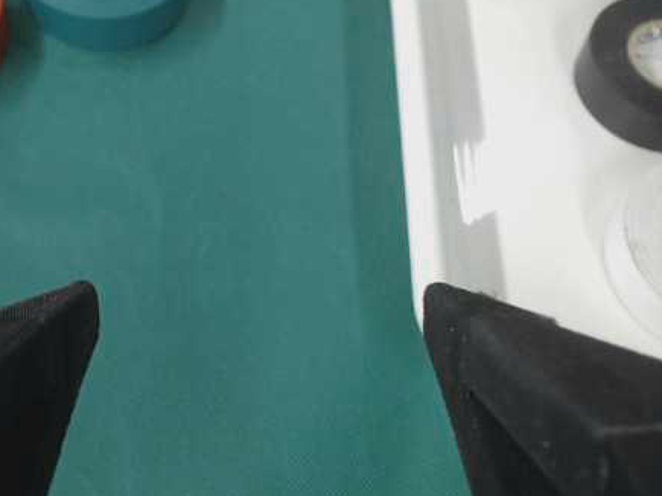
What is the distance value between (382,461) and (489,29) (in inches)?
7.66

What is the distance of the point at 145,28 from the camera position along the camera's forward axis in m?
0.386

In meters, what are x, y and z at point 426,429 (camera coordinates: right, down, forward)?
(0.031, 0.059, 0.320)

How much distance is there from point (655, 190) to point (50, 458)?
0.274 meters

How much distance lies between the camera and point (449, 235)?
359 millimetres

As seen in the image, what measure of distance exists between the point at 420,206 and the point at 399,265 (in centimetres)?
3.7

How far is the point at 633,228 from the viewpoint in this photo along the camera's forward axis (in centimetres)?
34.7

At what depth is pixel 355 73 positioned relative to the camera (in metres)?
0.396

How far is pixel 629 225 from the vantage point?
347mm

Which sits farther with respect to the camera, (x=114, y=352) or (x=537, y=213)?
(x=537, y=213)

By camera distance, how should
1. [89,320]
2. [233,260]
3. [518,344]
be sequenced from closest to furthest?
1. [518,344]
2. [89,320]
3. [233,260]

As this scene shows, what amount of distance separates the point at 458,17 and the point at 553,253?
4.56 inches

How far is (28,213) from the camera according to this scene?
0.347 metres

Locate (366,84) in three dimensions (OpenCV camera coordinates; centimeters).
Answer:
(1.4, -6.5, 39.4)

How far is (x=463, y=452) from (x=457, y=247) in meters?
0.224

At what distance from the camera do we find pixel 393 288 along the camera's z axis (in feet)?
1.138

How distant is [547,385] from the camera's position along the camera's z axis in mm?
103

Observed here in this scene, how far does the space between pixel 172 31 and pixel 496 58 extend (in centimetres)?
13.2

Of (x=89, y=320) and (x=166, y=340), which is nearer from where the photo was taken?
(x=89, y=320)

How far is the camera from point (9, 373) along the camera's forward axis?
0.115m

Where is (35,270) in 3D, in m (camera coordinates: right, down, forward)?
(-0.102, 0.008, 0.335)

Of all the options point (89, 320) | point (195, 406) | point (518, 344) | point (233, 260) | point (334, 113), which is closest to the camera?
point (518, 344)
